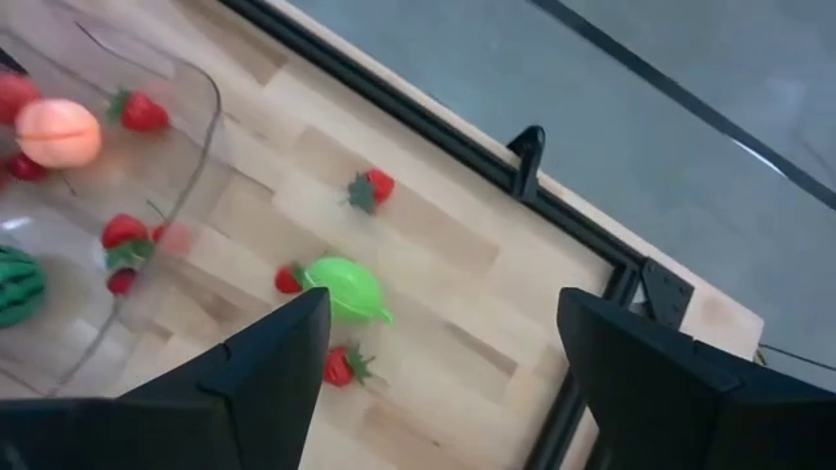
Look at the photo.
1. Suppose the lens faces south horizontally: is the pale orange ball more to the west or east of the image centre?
east
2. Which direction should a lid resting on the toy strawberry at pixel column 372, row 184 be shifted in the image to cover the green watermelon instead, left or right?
left
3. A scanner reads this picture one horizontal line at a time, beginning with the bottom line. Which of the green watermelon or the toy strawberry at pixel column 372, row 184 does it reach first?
the green watermelon
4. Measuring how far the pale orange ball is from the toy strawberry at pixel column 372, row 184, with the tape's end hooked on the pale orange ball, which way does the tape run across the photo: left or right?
right
